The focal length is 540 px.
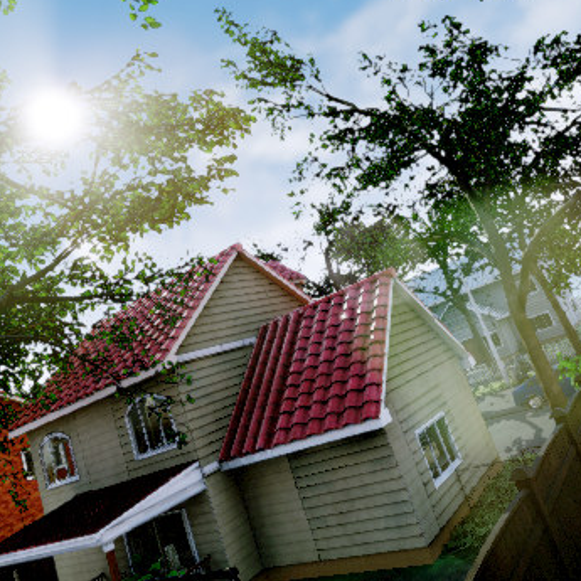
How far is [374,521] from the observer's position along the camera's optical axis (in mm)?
13196

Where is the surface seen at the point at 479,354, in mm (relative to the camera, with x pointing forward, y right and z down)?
(44144, 15413, 5018)

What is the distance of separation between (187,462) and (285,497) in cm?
277

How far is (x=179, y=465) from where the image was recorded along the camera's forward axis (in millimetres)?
15285

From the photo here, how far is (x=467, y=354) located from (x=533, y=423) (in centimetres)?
618

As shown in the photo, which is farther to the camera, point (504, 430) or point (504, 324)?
point (504, 324)

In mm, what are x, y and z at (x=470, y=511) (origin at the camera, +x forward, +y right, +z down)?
(14508, 4692, 5613)

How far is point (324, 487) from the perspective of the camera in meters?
13.9

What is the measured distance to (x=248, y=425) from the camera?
1547 cm

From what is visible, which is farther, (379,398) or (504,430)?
(504,430)

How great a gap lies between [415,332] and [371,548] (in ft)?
18.9

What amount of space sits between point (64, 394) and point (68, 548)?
6.12 metres

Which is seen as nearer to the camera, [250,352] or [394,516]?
[394,516]

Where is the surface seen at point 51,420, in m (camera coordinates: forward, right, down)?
(17.98, -7.56, 4.02)

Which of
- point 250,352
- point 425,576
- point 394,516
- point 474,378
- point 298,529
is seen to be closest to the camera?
point 425,576

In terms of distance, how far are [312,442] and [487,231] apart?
7.88m

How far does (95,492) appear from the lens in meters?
17.4

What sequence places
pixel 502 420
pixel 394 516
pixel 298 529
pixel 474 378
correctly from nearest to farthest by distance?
pixel 394 516 → pixel 298 529 → pixel 502 420 → pixel 474 378

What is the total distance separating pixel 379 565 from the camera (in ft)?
43.4

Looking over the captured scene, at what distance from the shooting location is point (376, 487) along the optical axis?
13.1m

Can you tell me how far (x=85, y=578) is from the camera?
18.3 m

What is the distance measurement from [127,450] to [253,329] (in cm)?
519

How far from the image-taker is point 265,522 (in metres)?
15.2
